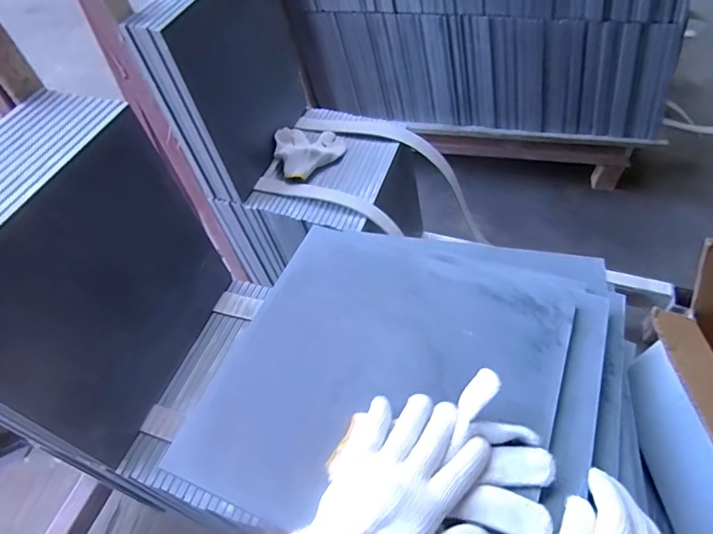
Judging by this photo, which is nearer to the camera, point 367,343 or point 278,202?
point 367,343

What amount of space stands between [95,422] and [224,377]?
0.192m

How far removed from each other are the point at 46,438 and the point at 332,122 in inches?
29.10

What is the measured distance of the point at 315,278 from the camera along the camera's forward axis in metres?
0.524

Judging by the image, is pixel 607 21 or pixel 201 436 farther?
pixel 607 21

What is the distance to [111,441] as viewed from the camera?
22.62 inches

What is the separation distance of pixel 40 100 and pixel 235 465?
453 mm

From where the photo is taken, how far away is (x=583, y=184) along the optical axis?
1545 millimetres

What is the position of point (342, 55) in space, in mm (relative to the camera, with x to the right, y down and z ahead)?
(-37, -568, 1312)

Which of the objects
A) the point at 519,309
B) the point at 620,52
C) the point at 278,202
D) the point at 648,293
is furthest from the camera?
the point at 620,52

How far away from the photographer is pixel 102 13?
63.3 centimetres

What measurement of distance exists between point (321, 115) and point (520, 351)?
722 millimetres

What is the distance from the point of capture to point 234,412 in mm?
464

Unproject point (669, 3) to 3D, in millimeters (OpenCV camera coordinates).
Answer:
(718, -605, 1118)

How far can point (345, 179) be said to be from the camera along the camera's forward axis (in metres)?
0.910

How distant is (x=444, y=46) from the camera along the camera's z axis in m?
1.268

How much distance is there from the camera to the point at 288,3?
1237 millimetres

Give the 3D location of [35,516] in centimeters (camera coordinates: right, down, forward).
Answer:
(-68.0, 52.9, 103.2)

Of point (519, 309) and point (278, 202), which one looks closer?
point (519, 309)

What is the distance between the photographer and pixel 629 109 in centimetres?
130.8

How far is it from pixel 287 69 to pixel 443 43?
0.528 meters

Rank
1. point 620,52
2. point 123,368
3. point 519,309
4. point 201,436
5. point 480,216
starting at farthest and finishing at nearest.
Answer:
point 480,216
point 620,52
point 123,368
point 519,309
point 201,436

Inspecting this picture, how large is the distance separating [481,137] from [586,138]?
293mm
